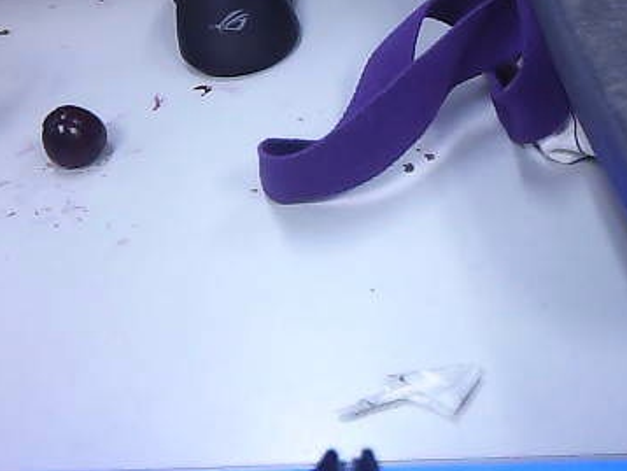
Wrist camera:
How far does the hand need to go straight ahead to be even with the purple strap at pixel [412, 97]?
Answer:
~23.3 centimetres
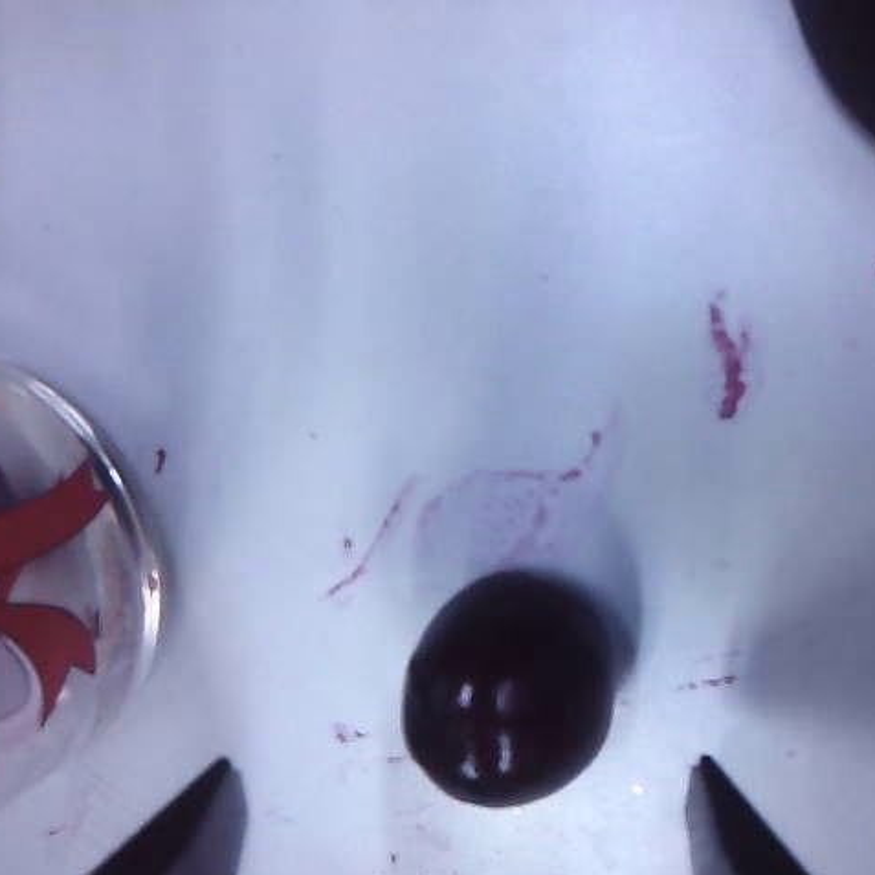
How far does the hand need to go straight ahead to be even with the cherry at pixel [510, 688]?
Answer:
~1.0 centimetres
